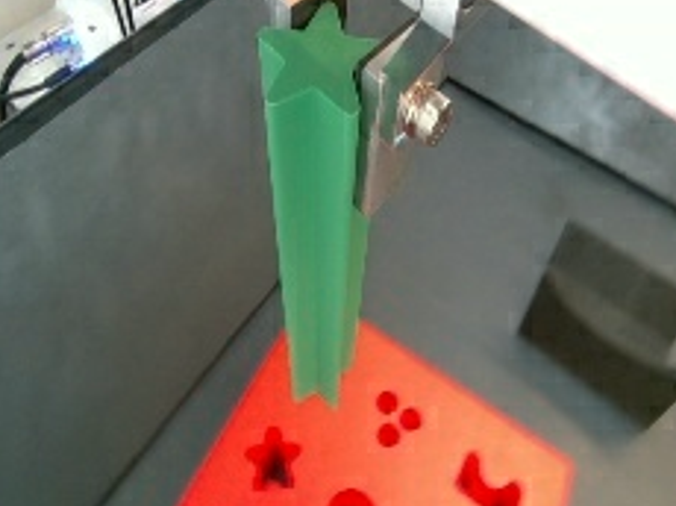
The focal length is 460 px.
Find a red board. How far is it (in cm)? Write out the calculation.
Location: (442, 504)
Opposite edges: (201, 470), (571, 470)
Apparent size = 571 - 201 = 370 px
Real size: about 27.1 cm
Depth = focal length * real size / apparent size = 460 * 27.1 / 370 = 33.7 cm
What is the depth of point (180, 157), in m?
0.419
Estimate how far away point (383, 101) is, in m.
0.108
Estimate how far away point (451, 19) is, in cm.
9.7
